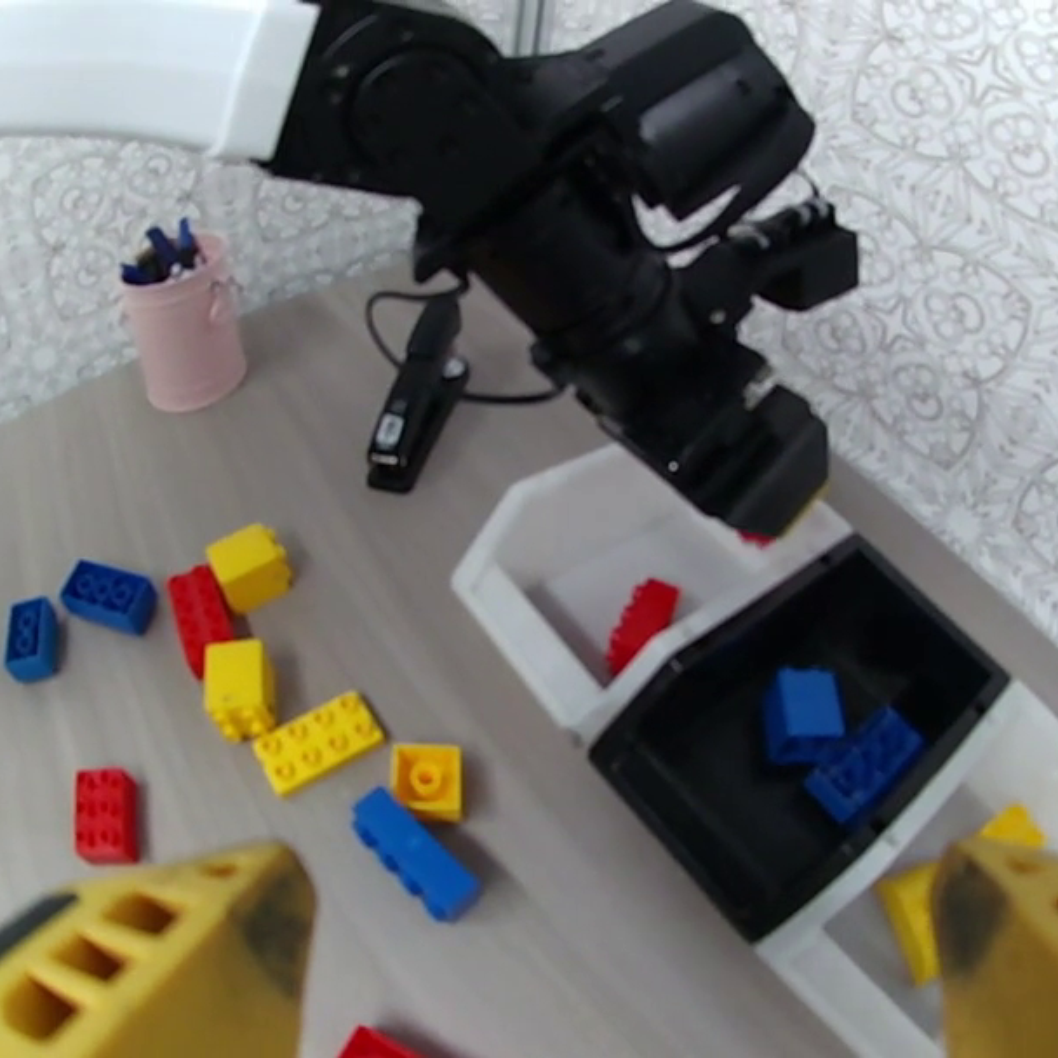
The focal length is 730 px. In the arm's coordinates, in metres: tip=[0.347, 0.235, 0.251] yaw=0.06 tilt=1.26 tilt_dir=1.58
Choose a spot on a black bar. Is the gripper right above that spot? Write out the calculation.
Black bar: at (409, 408)
Where the gripper would land: (562, 1034)
Error right in the image ≈ -0.121 m
Error up in the image ≈ 0.355 m
Image right, in the arm's axes = (cos(yaw), sin(yaw)) = (cos(0.06), sin(0.06)) = (0.998, 0.060)
Image up, in the arm's axes = (-sin(yaw), cos(yaw)) = (-0.060, 0.998)
Move = error right × image right + error up × image up = -0.121 × (0.998, 0.060) + 0.355 × (-0.060, 0.998) = (-0.142, 0.347) m
Target = tip + move = (0.347, 0.235) + (-0.142, 0.347) = (0.205, 0.582) m
Distance to move = √((-0.142)² + 0.347²) = 0.375 m
Lined up (within 0.02 m)? 0.375 ≥ 0.02, so no
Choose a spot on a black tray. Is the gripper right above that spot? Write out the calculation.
Black tray: at (970, 672)
Where the gripper would land: (562, 1034)
Error right in the image ≈ 0.200 m
Error up in the image ≈ 0.162 m
Image right, in the arm's axes = (cos(yaw), sin(yaw)) = (cos(0.06), sin(0.06)) = (0.998, 0.060)
Image up, in the arm's axes = (-sin(yaw), cos(yaw)) = (-0.060, 0.998)
Move = error right × image right + error up × image up = 0.200 × (0.998, 0.060) + 0.162 × (-0.060, 0.998) = (0.190, 0.174) m
Target = tip + move = (0.347, 0.235) + (0.190, 0.174) = (0.537, 0.409) m
Distance to move = √(0.190² + 0.174²) = 0.258 m
Lined up (within 0.02 m)? 0.258 ≥ 0.02, so no
